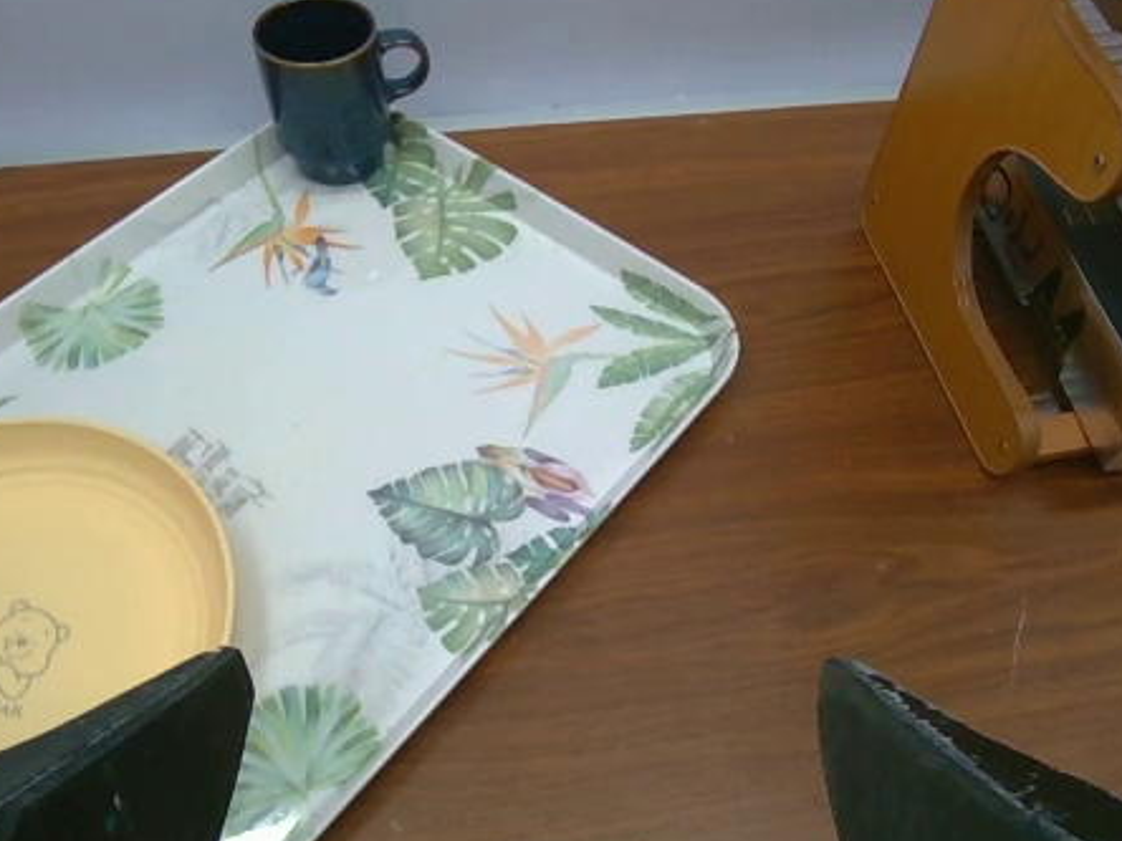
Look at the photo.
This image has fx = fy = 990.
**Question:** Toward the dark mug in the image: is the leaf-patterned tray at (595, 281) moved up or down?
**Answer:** Up.

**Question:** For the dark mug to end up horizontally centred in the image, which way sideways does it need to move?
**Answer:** Right.

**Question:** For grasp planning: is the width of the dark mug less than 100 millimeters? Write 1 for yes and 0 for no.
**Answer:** 1

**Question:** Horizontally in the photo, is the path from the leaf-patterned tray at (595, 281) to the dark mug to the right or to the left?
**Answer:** Left.

